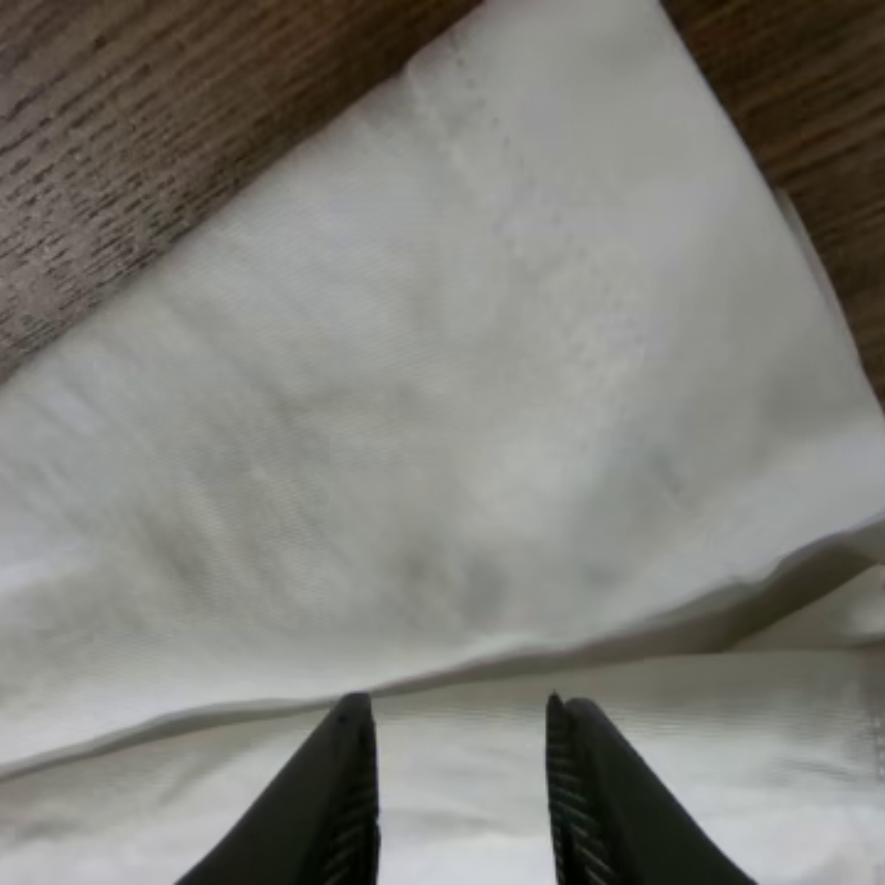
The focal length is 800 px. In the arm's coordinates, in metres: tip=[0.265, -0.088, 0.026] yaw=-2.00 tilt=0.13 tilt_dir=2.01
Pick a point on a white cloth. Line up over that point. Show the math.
White cloth: at (463, 433)
Where the gripper would land: (498, 558)
Gap right in the image ≈ -0.005 m
Gap up in the image ≈ 0.021 m
Image right, in the arm's axes = (cos(yaw), sin(yaw)) = (cos(-2.00), sin(-2.00)) = (-0.416, -0.909)
Image up, in the arm's axes = (-sin(yaw), cos(yaw)) = (0.909, -0.416)
Move = gap right × image right + gap up × image up = -0.005 × (-0.416, -0.909) + 0.021 × (0.909, -0.416) = (0.021, -0.004) m
Goal = tip + move = (0.265, -0.088) + (0.021, -0.004) = (0.286, -0.092) m
Distance to move = √(0.021² + (-0.004)²) = 0.021 m
Lined up before moving (within 0.02 m)? 0.021 ≥ 0.02, so no
